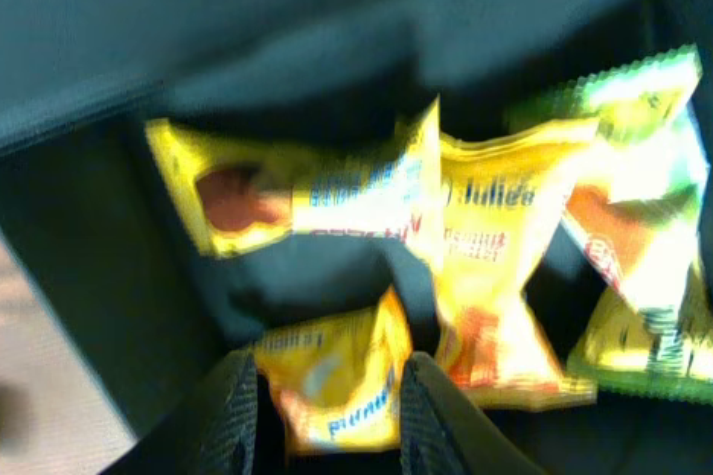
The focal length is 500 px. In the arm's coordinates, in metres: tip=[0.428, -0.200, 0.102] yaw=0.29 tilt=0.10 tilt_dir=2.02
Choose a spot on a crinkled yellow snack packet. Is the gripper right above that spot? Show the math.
Crinkled yellow snack packet: at (255, 191)
Where the gripper would land: (325, 237)
Offset right in the picture: about -0.023 m
Offset up in the picture: about 0.013 m
Picture right, in the arm's axes = (cos(yaw), sin(yaw)) = (cos(0.29), sin(0.29)) = (0.958, 0.286)
Picture up, in the arm's axes = (-sin(yaw), cos(yaw)) = (-0.286, 0.958)
Move = offset right * picture right + offset up * picture up = -0.023 * (0.958, 0.286) + 0.013 * (-0.286, 0.958) = (-0.026, 0.006) m
Target = tip + move = (0.428, -0.200) + (-0.026, 0.006) = (0.402, -0.194) m
Length of the move = sqrt((-0.026)^2 + 0.006^2) = 0.027 m
Lined up (within 0.02 m)? 0.027 >= 0.02, so no
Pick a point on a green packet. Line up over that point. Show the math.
Green packet: at (678, 363)
Where the gripper would land: (325, 237)
Offset right in the picture: about 0.118 m
Offset up in the picture: about -0.041 m
Picture right, in the arm's axes = (cos(yaw), sin(yaw)) = (cos(0.29), sin(0.29)) = (0.958, 0.286)
Picture up, in the arm's axes = (-sin(yaw), cos(yaw)) = (-0.286, 0.958)
Move = offset right * picture right + offset up * picture up = 0.118 * (0.958, 0.286) + (-0.041) * (-0.286, 0.958) = (0.125, -0.006) m
Target = tip + move = (0.428, -0.200) + (0.125, -0.006) = (0.553, -0.206) m
Length of the move = sqrt(0.125^2 + (-0.006)^2) = 0.125 m
Lined up before the move (within 0.02 m)? 0.125 >= 0.02, so no
